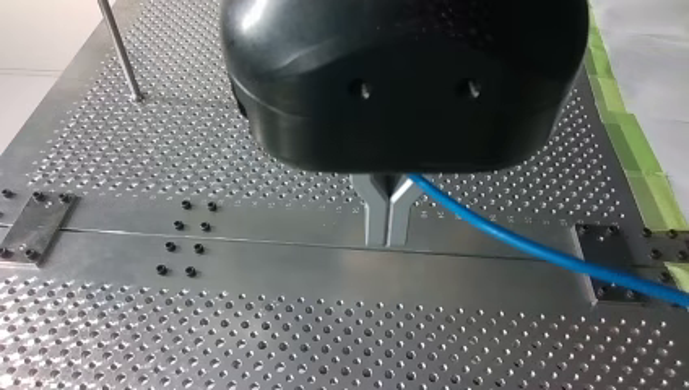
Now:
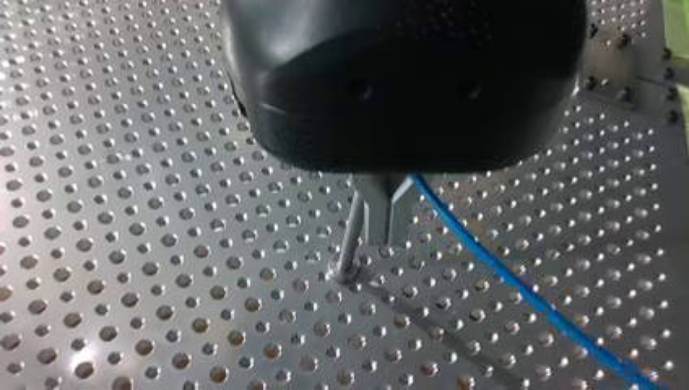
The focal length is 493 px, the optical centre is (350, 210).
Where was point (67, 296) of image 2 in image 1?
out of view
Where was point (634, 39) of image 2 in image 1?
[617, 225]
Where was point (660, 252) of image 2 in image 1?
out of view
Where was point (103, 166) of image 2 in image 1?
out of view
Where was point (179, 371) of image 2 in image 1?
out of view
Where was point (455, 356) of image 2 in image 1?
out of view
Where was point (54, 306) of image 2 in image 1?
out of view
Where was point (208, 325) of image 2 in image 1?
out of view
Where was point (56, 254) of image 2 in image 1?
out of view
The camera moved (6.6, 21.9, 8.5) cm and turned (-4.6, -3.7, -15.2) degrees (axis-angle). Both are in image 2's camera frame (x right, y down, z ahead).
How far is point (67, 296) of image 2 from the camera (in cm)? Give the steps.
In image 1: out of view, so can't triangulate
Estimated depth ≈ 26.3 cm
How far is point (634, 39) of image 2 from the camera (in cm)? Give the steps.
In image 1: (617, 225)
Lens distortion: small
Without the rotation = (617, 225) rotated by (4.6, 3.7, 15.2) degrees = (649, 262)
Shift in y = 262 − 39 = 223 px
Pixels from centre = 262 − 210 = 52 px
Depth = (focal length × move down − pixels from centre × move ahead) ÷ shift = (493 × 21.9 − 52 × 8.5) ÷ 223 = (10796.7 − 442) ÷ 223 = 10354.7 ÷ 223 = 46.4 cm
